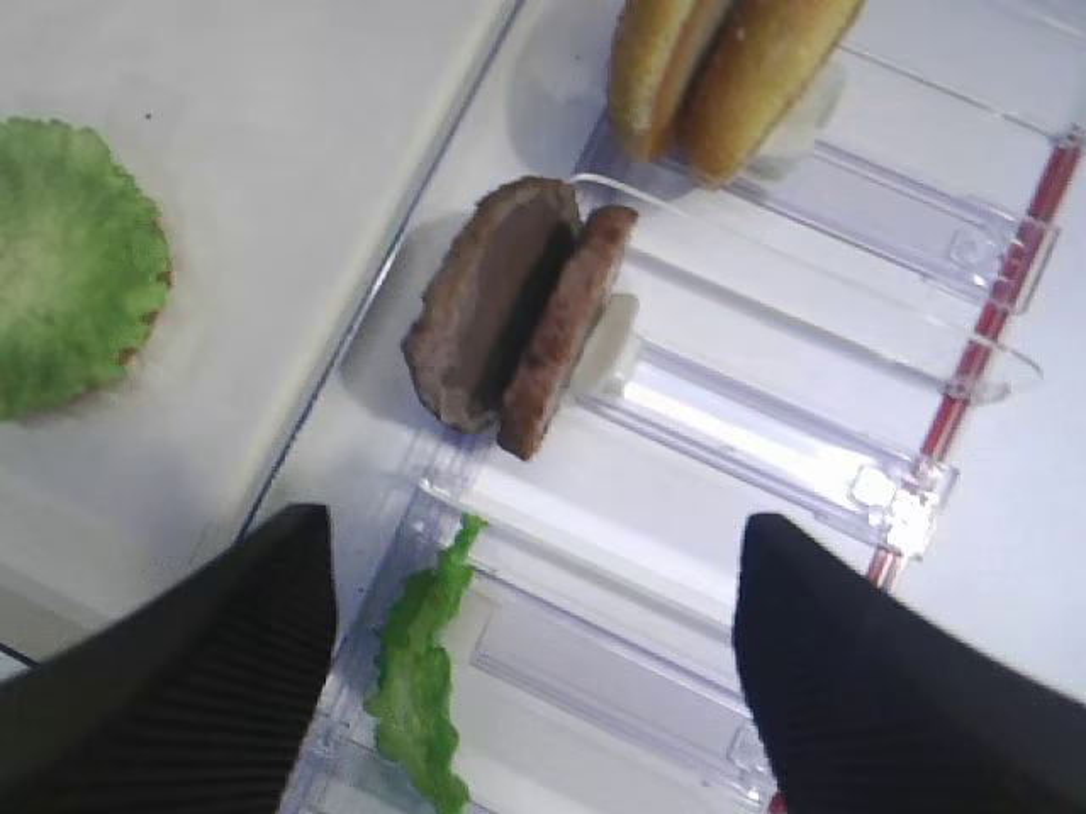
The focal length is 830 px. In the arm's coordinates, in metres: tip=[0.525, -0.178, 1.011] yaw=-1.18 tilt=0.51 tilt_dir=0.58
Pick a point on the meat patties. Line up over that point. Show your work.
Meat patties: pixel (518, 316)
Where the gripper would land: (596, 508)
Gap right in the picture: about -0.023 m
Gap up in the picture: about 0.063 m
Picture right, in the arm's axes = (cos(yaw), sin(yaw)) = (cos(-1.18), sin(-1.18)) = (0.381, -0.925)
Picture up, in the arm's axes = (-sin(yaw), cos(yaw)) = (0.925, 0.381)
Move = gap right * picture right + gap up * picture up = -0.023 * (0.381, -0.925) + 0.063 * (0.925, 0.381) = (0.050, 0.045) m
Goal = tip + move = (0.525, -0.178) + (0.050, 0.045) = (0.575, -0.133) m
Length of the move = sqrt(0.050^2 + 0.045^2) = 0.067 m
Lined up before the move (within 0.02 m)? 0.067 >= 0.02, so no
